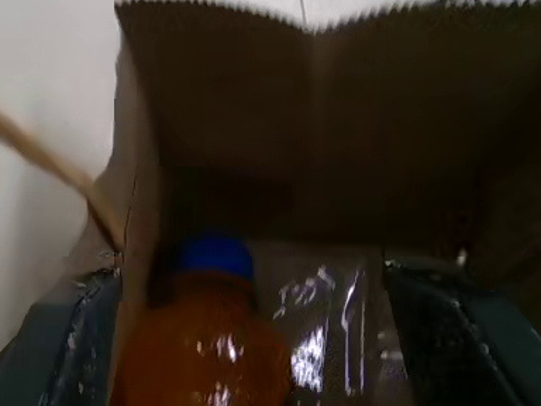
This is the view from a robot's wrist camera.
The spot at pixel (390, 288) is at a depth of 97 mm.
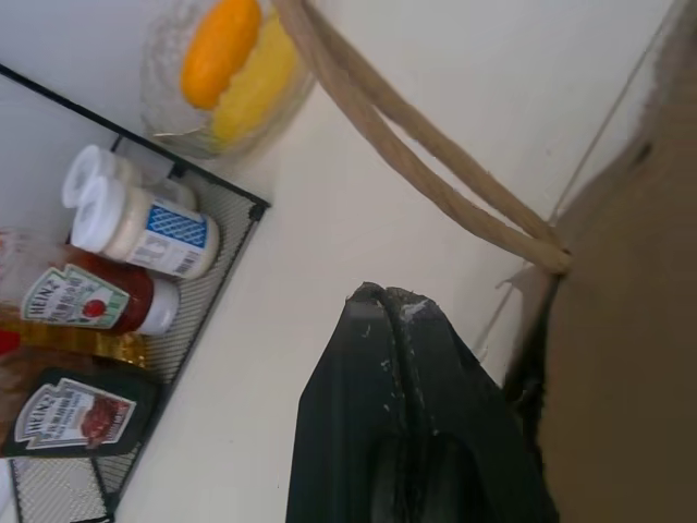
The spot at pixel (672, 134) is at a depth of 173 mm.
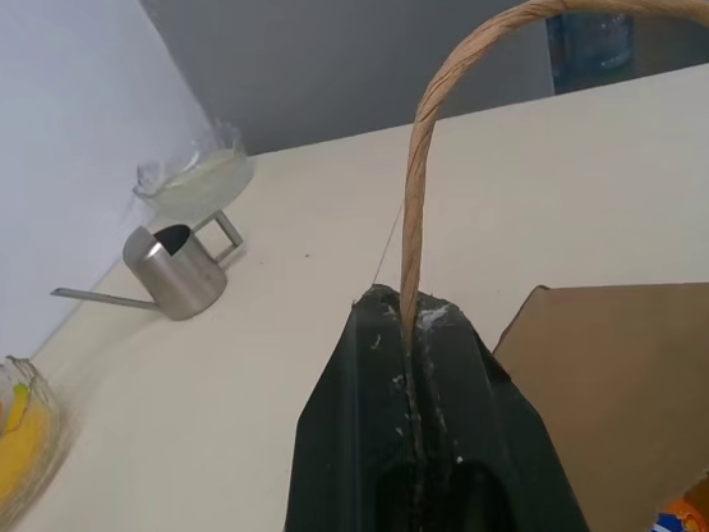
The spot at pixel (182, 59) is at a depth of 801 mm.
